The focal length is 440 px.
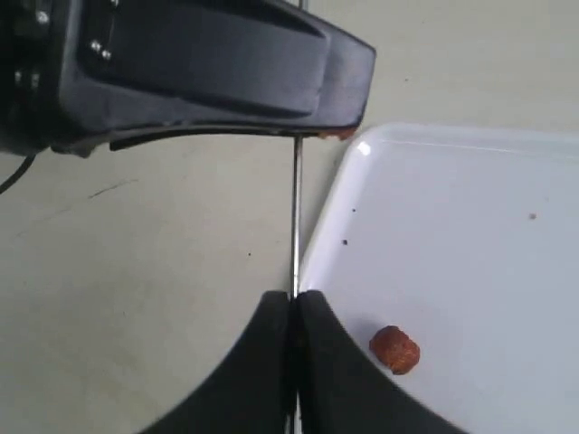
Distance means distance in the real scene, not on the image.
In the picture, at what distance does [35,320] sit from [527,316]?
1.297 ft

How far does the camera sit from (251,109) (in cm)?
8.9

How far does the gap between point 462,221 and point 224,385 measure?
0.757ft

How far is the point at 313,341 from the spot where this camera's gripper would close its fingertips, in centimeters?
3.1

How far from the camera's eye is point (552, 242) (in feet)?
0.805

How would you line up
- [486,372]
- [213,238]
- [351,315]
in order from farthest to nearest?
1. [213,238]
2. [351,315]
3. [486,372]

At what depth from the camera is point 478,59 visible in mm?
321

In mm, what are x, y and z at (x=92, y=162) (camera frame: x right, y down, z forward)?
(-207, -39, 476)

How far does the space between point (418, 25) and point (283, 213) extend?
18.6 centimetres

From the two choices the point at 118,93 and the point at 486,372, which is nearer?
the point at 118,93

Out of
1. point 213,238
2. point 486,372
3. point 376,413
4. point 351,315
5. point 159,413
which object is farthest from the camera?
point 213,238

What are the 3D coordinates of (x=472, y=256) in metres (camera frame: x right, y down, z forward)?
(0.107, 0.033, 0.261)

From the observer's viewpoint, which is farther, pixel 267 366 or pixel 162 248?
pixel 162 248

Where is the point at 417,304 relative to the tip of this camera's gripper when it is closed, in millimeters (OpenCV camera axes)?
(74, 28, 142)

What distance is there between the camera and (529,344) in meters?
0.229

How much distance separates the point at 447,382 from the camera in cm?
23.8

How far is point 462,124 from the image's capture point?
30.3 cm

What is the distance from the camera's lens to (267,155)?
14.58 inches

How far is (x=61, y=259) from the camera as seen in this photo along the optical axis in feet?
1.408

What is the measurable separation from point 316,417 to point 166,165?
0.379 metres

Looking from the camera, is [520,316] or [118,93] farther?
[520,316]

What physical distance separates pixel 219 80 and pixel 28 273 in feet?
1.444

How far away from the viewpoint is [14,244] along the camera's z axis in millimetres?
473

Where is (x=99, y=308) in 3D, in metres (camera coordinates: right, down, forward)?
(-0.159, 0.092, 0.378)

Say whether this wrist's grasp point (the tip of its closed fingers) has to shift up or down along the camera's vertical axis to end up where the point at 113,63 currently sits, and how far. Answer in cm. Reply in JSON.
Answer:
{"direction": "up", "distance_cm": 5.8}

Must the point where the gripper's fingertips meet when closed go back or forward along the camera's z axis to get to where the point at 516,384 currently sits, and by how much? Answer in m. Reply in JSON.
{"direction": "forward", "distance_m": 0.104}
